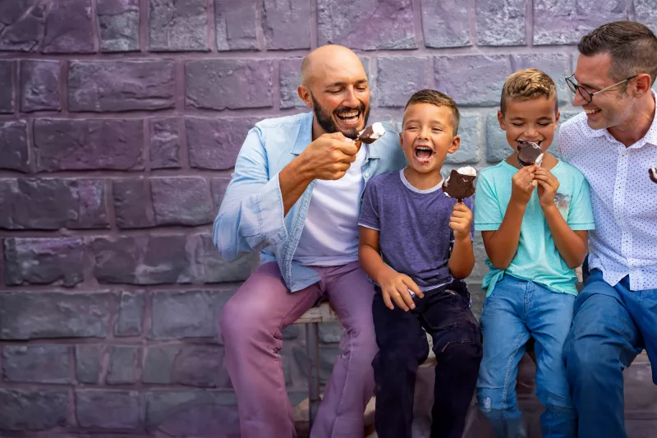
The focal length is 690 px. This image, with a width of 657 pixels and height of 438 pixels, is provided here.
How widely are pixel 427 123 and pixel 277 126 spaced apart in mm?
715

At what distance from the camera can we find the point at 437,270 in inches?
106

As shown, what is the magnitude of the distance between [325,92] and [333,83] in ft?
0.17

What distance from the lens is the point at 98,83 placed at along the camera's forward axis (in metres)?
3.45

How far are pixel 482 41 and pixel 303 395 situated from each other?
200cm

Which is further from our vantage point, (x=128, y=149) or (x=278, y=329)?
(x=128, y=149)

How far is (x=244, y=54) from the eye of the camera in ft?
11.2

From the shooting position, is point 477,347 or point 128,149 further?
point 128,149

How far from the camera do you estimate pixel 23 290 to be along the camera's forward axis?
3.56 m

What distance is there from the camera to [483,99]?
11.2 feet

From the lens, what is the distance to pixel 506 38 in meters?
3.37

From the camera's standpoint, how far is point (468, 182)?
2.53m

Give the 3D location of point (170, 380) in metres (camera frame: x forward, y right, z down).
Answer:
(3.59, -0.82, 0.84)

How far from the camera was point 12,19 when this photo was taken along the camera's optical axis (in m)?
3.43

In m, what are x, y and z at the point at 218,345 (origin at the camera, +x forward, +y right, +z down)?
(3.57, -0.57, 0.66)

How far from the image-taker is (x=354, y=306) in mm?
2760

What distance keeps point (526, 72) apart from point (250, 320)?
1491mm

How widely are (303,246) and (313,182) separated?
28cm

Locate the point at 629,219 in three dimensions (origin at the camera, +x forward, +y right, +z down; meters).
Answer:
(2.71, 1.18, 0.00)

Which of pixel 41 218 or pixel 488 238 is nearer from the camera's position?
pixel 488 238

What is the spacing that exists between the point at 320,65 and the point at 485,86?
948 millimetres
